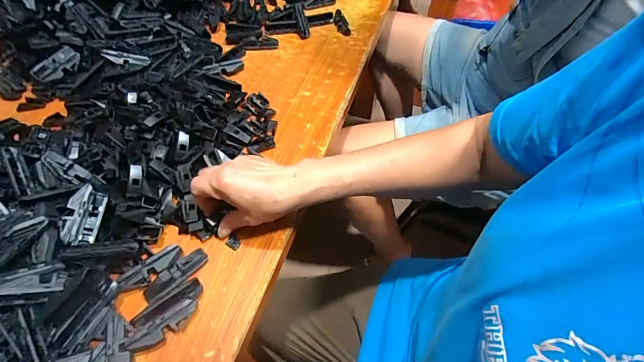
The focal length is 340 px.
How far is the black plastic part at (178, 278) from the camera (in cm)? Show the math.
Endpoints: (145, 298), (204, 252)
Actual size ≈ 8.4 cm
Apparent size = √((204 - 145)² + (298 - 252)²) = 75 px
Distance = focal length × actual size / apparent size = 340 × 8.4 / 75 = 38.1 cm
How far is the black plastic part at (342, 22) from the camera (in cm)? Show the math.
Endpoints: (335, 10), (349, 35)
Actual size ≈ 5.8 cm
Apparent size = √((349 - 335)² + (35 - 10)²) = 29 px
Distance = focal length × actual size / apparent size = 340 × 5.8 / 29 = 68.0 cm
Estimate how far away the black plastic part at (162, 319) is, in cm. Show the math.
Endpoints: (121, 346), (202, 290)
Actual size ≈ 10.2 cm
Apparent size = √((202 - 121)² + (346 - 290)²) = 98 px
Distance = focal length × actual size / apparent size = 340 × 10.2 / 98 = 35.4 cm
